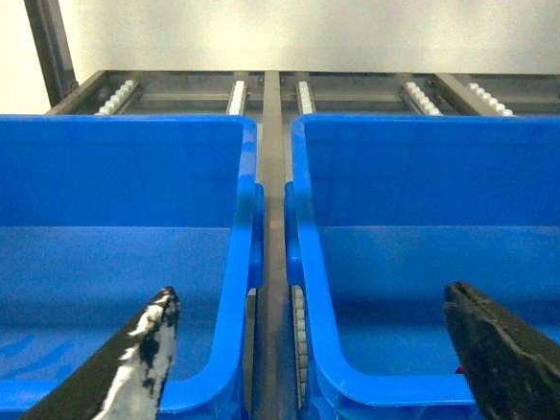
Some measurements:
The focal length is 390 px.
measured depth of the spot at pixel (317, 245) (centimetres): 26.9
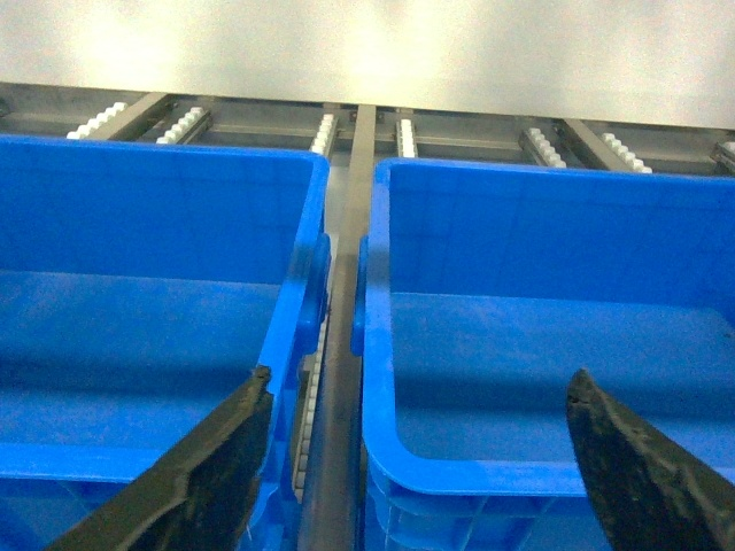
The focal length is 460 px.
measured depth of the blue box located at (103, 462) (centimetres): 18.2
